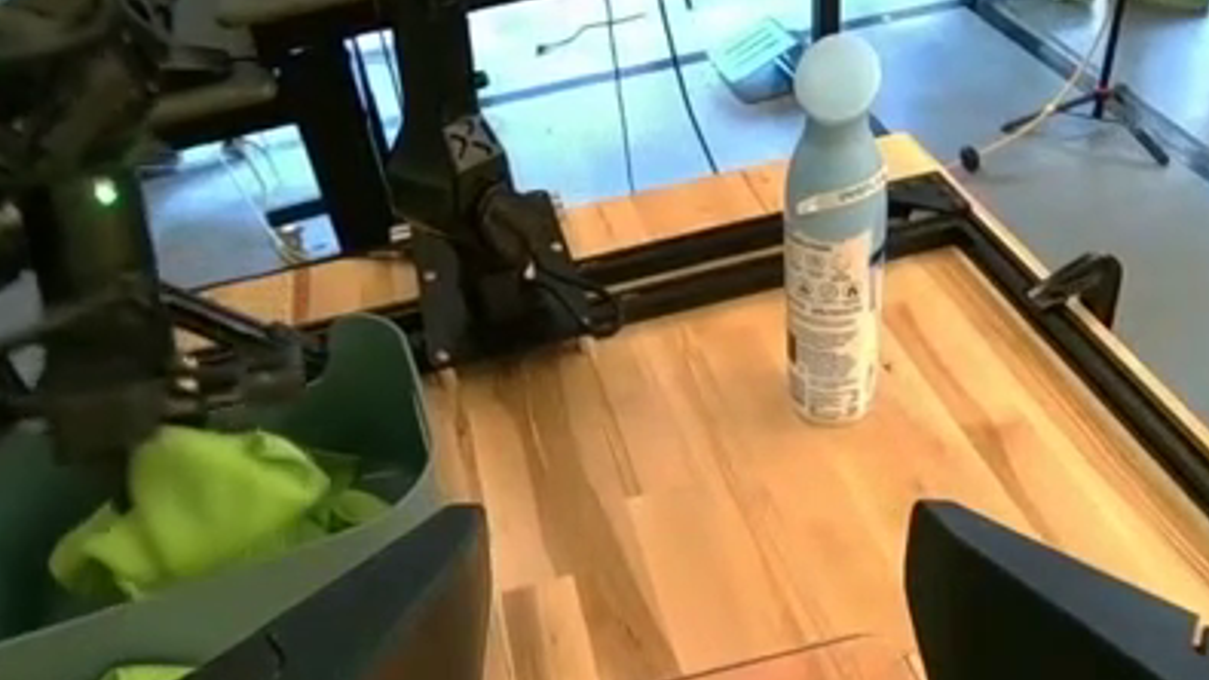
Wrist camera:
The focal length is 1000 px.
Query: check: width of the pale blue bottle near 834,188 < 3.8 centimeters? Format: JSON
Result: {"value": false}
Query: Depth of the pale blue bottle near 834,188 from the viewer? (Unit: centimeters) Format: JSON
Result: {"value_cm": 55.1}
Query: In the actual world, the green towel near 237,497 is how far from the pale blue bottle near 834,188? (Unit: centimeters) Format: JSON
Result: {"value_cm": 36.0}
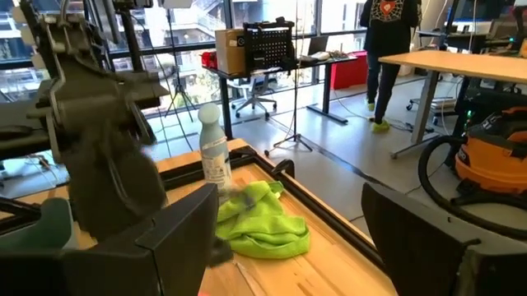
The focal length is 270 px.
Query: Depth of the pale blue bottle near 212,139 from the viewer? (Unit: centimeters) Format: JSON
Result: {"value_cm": 54.7}
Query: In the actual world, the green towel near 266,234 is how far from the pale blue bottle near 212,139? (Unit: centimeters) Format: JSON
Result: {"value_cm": 21.7}
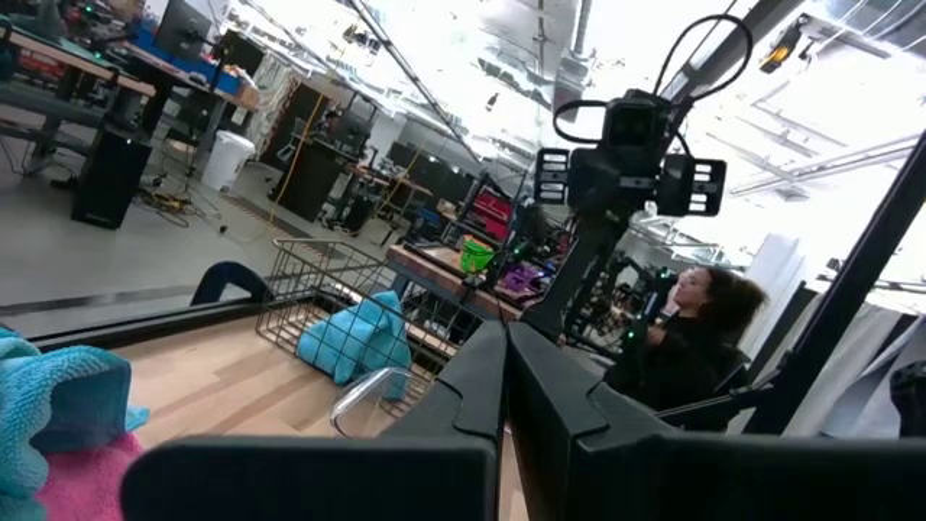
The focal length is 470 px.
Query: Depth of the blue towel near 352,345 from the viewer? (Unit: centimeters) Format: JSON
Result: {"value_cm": 57.9}
